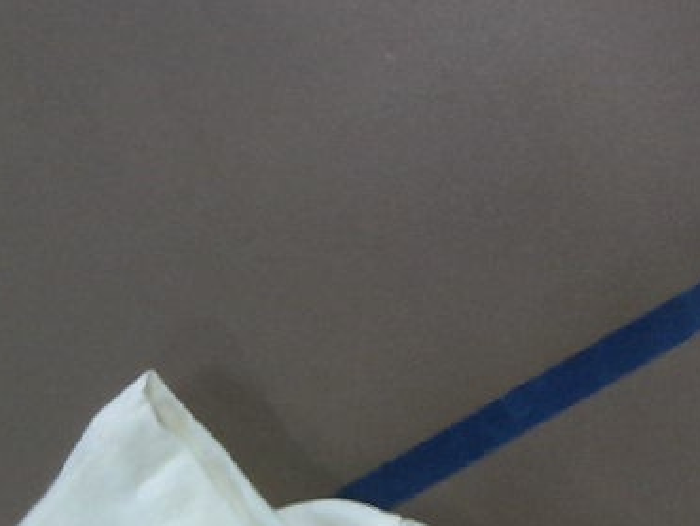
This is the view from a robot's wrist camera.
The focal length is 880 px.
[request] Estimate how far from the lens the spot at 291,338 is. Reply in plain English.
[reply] It's 21.8 centimetres away.
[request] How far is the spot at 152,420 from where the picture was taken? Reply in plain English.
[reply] I'd say 22.1 centimetres.
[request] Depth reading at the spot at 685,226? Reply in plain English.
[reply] 20.1 centimetres.
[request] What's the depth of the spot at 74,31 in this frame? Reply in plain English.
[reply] 23.2 centimetres.
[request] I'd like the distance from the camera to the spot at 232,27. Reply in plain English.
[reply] The camera is 22.4 centimetres from the spot at 232,27.
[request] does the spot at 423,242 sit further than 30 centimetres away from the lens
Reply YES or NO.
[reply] NO.
